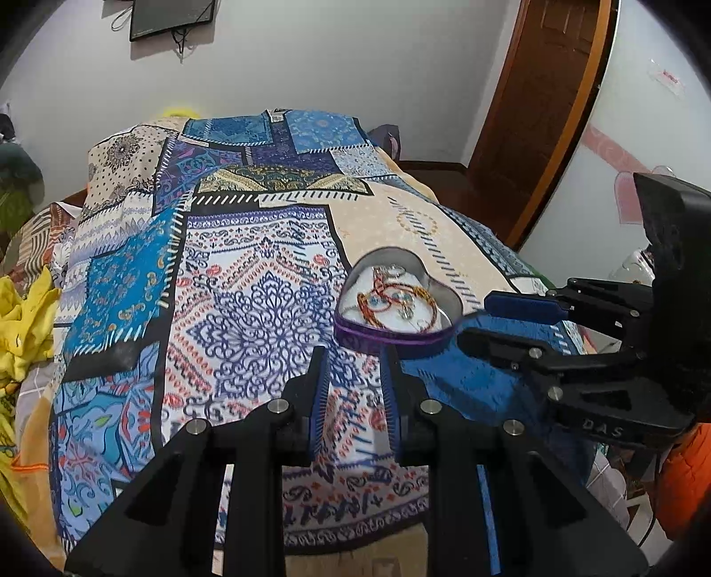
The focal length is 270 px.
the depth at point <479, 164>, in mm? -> approximately 1854 millimeters
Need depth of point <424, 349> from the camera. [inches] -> approximately 7.9 inches
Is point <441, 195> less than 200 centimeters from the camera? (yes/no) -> yes
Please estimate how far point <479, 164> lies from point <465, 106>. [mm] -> approximately 480 millimeters
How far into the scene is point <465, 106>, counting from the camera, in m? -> approximately 1.597 meters
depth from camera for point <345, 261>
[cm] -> approximately 28.0 centimeters
